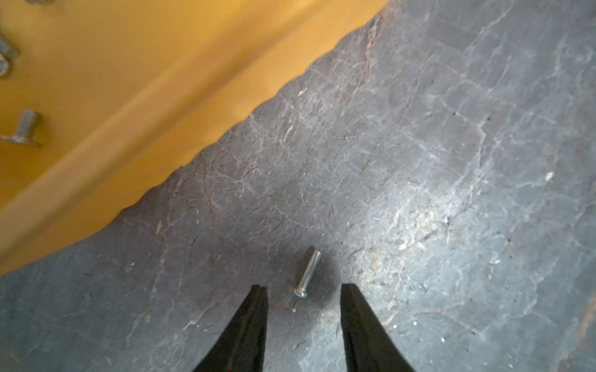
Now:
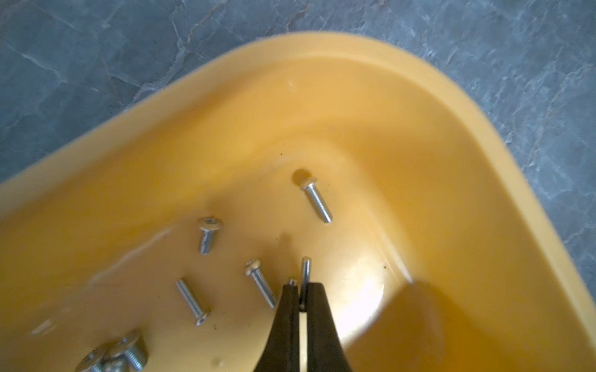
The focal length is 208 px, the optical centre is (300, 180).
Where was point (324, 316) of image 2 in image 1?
on the gripper
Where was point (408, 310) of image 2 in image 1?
out of view
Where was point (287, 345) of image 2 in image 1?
on the gripper
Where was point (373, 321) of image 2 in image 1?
out of view
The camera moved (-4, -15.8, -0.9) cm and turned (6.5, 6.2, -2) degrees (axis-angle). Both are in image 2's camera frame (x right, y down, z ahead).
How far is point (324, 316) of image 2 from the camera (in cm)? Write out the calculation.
Same point in image 1: it moves with the camera, so can't triangulate
Depth ≈ 7.4 cm
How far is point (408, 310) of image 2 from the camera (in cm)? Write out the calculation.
Same point in image 1: out of view, so can't triangulate
Depth ≈ 11.4 cm
